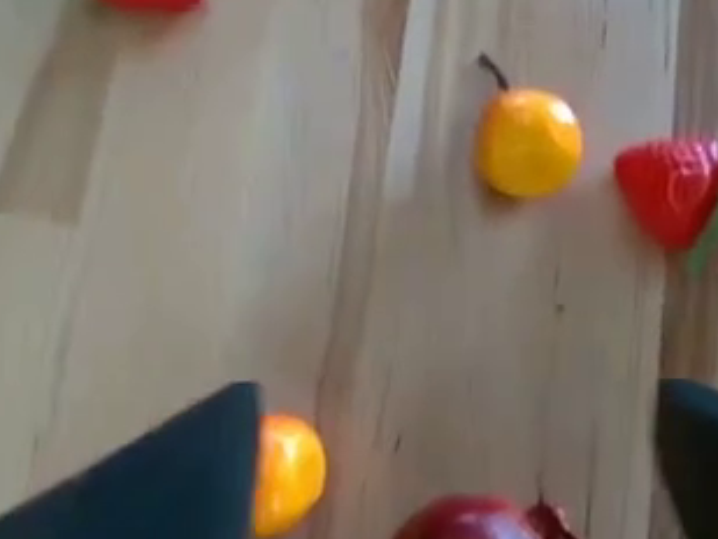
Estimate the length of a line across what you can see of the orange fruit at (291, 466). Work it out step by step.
Actual span ≈ 3.0 cm
Edge pixels: (285, 531), (296, 417)
Span in pixels = sqrt((296 - 285)^2 + (531 - 417)^2) = 115 px
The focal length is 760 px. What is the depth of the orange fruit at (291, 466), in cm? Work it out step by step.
Distance from the camera = focal length * actual span / span in pixels = 760 * 3.0 / 115 = 19.8 cm
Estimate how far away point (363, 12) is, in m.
0.248
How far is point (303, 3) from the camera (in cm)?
24.9
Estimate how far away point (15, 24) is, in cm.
25.2
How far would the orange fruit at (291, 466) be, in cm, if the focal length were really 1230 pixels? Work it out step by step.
Distance from the camera = focal length * actual span / span in pixels = 1230 * 3.0 / 115 = 32.1 cm
